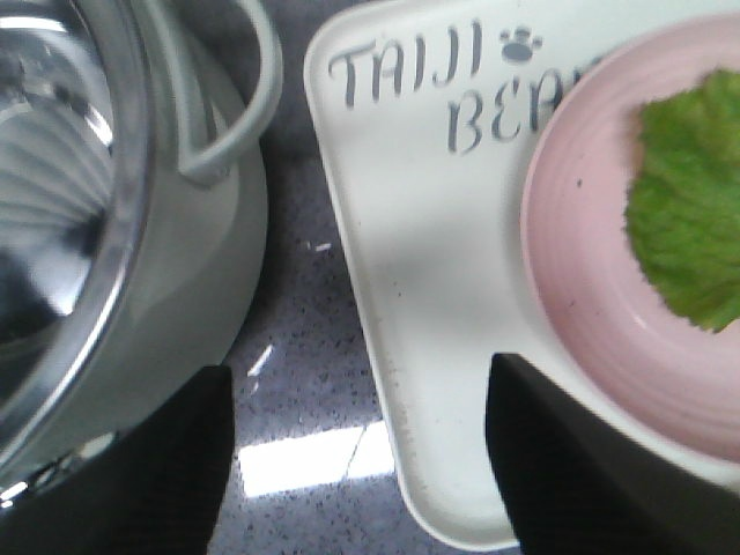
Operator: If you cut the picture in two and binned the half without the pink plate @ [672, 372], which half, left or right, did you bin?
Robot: left
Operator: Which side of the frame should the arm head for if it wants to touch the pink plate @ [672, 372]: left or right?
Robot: right
